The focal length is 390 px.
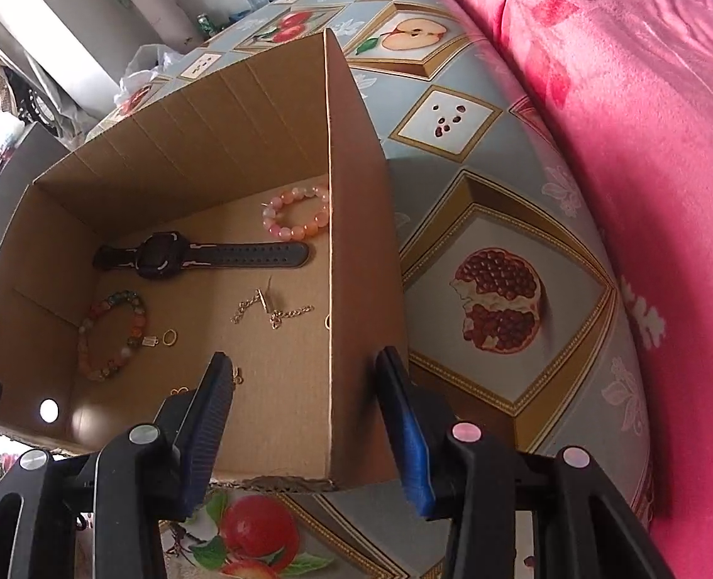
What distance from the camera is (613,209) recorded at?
0.223 meters

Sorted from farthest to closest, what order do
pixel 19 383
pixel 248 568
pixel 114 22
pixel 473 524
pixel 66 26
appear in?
pixel 114 22, pixel 66 26, pixel 19 383, pixel 248 568, pixel 473 524

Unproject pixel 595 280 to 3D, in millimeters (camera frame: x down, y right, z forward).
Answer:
(-3, 143, 199)

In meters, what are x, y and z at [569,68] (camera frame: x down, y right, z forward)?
(-0.172, 0.182, 0.242)

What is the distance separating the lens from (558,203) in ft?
0.732

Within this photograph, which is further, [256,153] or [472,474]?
[256,153]

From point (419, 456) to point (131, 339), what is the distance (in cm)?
27.2

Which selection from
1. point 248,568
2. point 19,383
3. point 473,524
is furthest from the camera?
point 19,383

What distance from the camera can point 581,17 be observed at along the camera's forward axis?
0.233 meters

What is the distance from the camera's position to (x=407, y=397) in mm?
94

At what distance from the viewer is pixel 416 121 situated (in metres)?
0.280

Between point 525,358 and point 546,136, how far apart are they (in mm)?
181

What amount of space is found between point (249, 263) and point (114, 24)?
2.044 metres

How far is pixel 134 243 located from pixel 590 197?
39.3 centimetres

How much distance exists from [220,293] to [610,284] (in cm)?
26.4

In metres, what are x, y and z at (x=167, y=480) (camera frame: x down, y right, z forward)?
(0.038, -0.035, 0.062)

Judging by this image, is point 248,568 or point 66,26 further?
point 66,26

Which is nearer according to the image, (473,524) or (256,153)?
(473,524)

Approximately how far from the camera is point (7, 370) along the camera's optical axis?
20.7 cm

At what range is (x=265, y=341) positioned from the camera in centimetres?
23.9

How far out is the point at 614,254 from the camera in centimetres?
22.7

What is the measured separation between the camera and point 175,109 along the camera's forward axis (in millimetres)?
220

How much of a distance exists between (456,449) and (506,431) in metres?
0.122
